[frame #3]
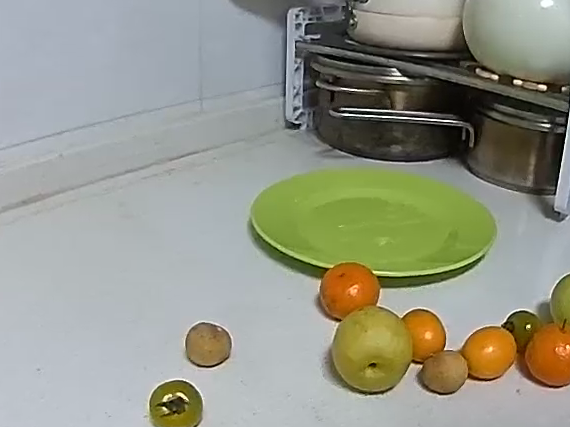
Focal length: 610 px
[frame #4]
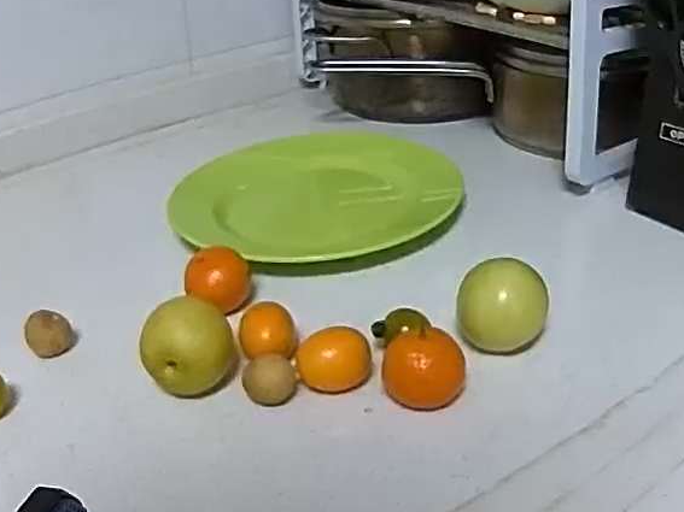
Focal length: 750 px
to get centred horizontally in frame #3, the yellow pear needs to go left.
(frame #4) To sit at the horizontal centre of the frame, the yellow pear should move right.
